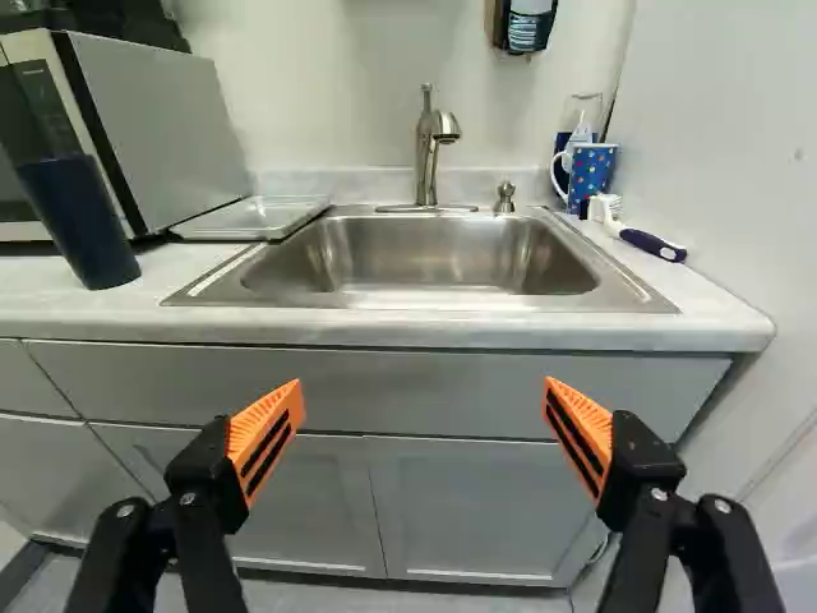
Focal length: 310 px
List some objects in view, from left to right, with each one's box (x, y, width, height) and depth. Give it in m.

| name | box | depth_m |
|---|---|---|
| gray cabinet | [28, 341, 702, 100] | 0.396 |
| gray cabinet | [92, 424, 292, 153] | 0.602 |
| stainless steel sink | [165, 206, 510, 107] | 0.792 |
| clear plastic tray | [170, 195, 161, 46] | 0.751 |
| gray cabinet | [366, 437, 237, 149] | 0.568 |
| metal faucet | [415, 83, 47, 124] | 0.530 |
| soap dispenser | [489, 0, 69, 55] | 0.593 |
| blue polka dot mug | [550, 143, 69, 72] | 0.643 |
| dish brush | [588, 194, 100, 69] | 0.626 |

